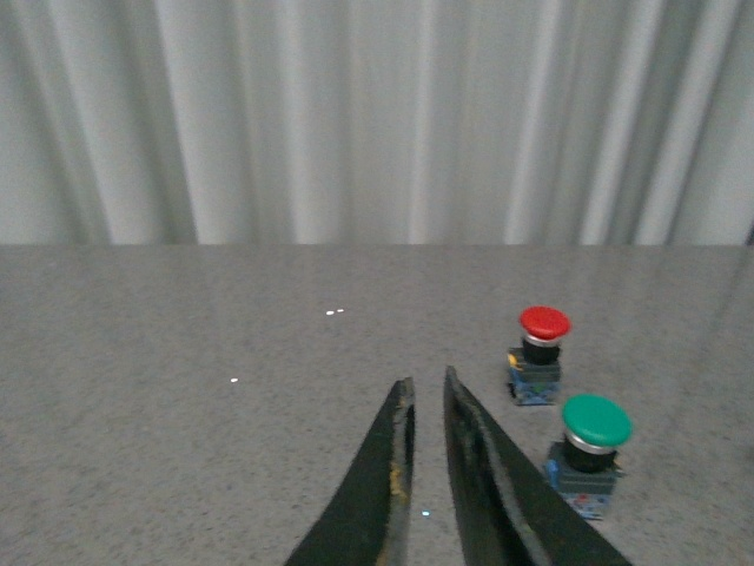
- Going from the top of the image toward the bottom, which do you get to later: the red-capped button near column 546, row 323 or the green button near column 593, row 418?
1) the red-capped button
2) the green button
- 2
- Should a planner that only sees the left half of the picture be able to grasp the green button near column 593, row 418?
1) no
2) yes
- 1
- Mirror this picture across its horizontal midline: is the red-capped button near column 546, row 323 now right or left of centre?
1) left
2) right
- 2
